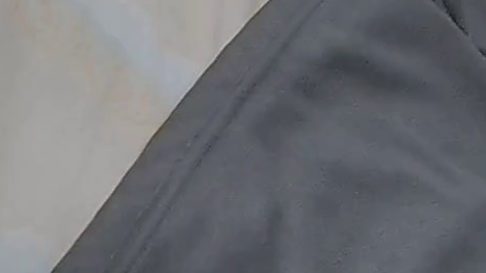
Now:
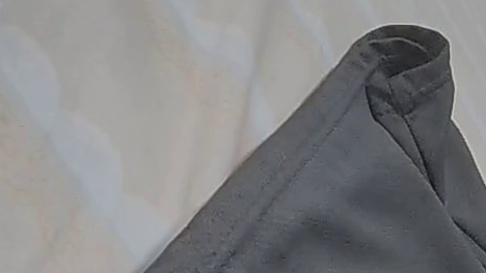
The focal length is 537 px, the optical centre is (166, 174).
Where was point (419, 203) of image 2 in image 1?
[440, 35]
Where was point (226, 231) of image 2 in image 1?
[254, 67]
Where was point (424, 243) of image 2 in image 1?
[448, 70]
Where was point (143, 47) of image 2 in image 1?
out of view
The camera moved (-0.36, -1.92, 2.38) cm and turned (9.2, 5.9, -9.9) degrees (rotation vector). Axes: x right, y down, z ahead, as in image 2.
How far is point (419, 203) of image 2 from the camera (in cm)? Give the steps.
In image 1: (440, 35)
Lens distortion: too large to triangulate
Depth by eye: about 22.2 cm
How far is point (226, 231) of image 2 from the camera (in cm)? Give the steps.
In image 1: (254, 67)
Lens distortion: small
Without the rotation = (254, 67) rotated by (-9.2, -5.9, 9.9) degrees = (206, 166)
Shift in y = 166 - 231 = -65 px
Pixels from centre = 166 - 174 = -8 px
Depth = (focal length * move down - pixels from centre * move ahead) / shift = (537 * (-1.92) - (-8) * 2.38) / (-65) = (-1031.04 - (-19.04)) / (-65) = -1012 / (-65) = 15.6 cm
